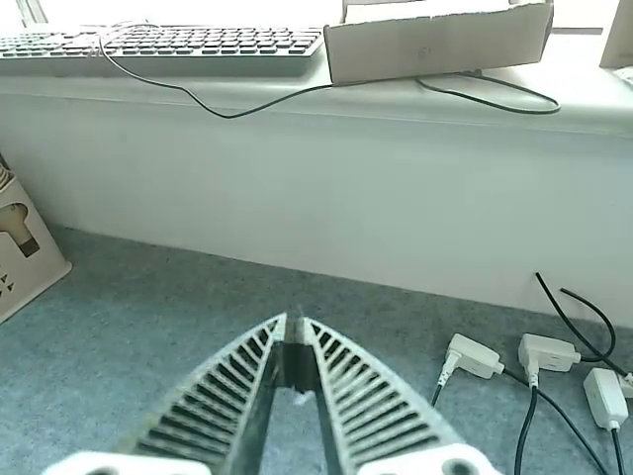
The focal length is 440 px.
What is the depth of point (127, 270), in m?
0.646
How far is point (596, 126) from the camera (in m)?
0.349
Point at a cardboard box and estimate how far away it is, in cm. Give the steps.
Pixel: (440, 38)
Endpoints: (326, 44), (552, 22)
Size in pixels = √((552 − 326)² + (44 − 22)²) = 227 px
Physical size ≈ 18.2 cm
Depth = focal length × physical size / size in pixels = 440 × 18.2 / 227 = 35.3 cm
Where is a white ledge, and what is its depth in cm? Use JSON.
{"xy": [298, 110], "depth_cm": 42.0}
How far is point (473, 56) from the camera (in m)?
0.376
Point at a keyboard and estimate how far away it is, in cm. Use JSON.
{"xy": [169, 42], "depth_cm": 46.4}
